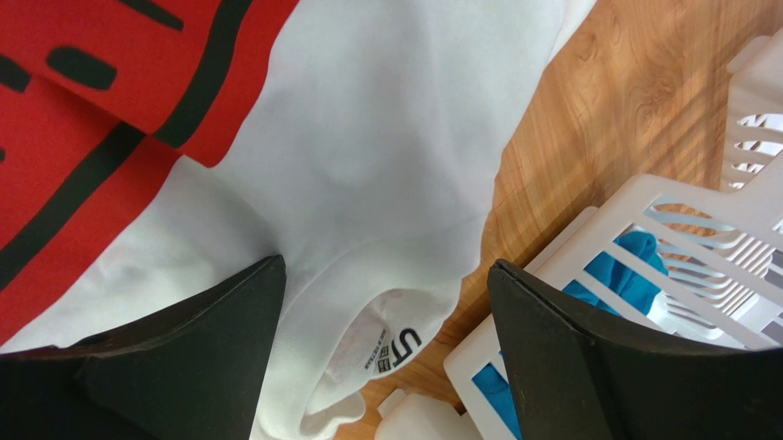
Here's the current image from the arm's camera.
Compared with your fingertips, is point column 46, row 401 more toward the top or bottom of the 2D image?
Point column 46, row 401 is closer to the bottom edge than the fingertips.
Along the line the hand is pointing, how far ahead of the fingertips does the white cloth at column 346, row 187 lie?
1.7cm from the fingertips.
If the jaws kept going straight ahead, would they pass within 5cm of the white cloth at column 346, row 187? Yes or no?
Yes
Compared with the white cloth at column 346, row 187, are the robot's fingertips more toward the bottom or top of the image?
The robot's fingertips are nearer the bottom of the image than the white cloth at column 346, row 187.
